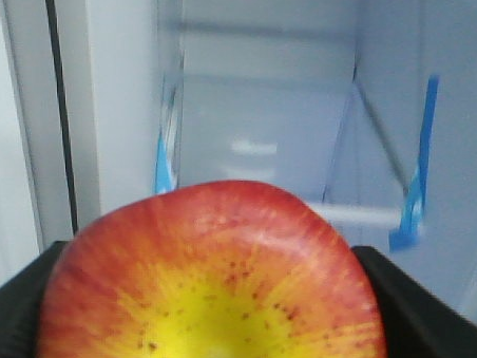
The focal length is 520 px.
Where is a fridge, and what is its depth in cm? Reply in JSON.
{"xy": [357, 62], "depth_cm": 94.9}
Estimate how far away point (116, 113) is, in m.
0.284
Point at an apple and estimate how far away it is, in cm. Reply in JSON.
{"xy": [211, 300], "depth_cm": 8.5}
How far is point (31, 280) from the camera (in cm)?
9.5
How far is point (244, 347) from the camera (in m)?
0.078
